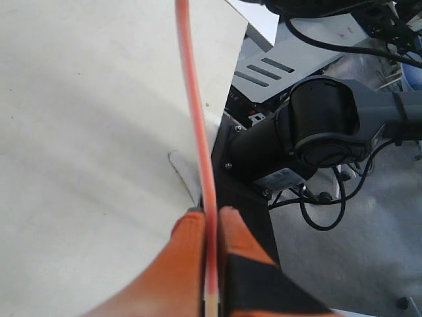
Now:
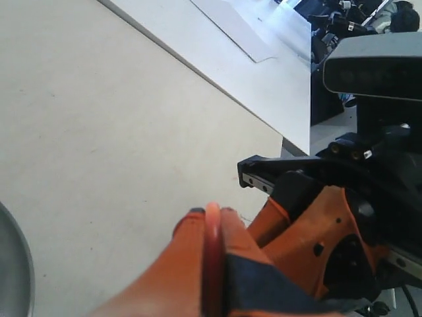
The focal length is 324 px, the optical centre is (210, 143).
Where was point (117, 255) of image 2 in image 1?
[46, 126]
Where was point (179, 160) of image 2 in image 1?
[125, 34]
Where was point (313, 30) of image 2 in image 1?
out of view
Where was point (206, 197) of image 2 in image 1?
[155, 77]
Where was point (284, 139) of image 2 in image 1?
[250, 26]
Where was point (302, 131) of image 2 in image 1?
[272, 19]
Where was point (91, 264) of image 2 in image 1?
[16, 132]
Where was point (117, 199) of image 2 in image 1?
[46, 68]
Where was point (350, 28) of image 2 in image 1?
out of view
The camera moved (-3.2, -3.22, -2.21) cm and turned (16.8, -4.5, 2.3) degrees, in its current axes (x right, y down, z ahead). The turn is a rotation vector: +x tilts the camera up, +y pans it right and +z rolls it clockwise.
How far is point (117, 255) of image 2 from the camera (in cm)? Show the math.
Match in image 1: (46, 126)
Lens distortion: small
Corrected for the turn = (46, 126) rotated by (-16.8, 4.5, -2.3) degrees = (74, 228)
Parallax in x = 74 - 117 = -43 px
Pixels from centre = 74 - 210 = -136 px
Depth = (focal length * move right - pixels from centre * move ahead) / parallax = (324 * (-3.2) - (-136) * (-2.21)) / (-43) = (-1036.8 - 300.56) / (-43) = -1337.36 / (-43) = 31.1 cm
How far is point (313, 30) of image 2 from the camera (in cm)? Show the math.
Match in image 1: out of view, so can't triangulate
Depth by eye: about 179.1 cm
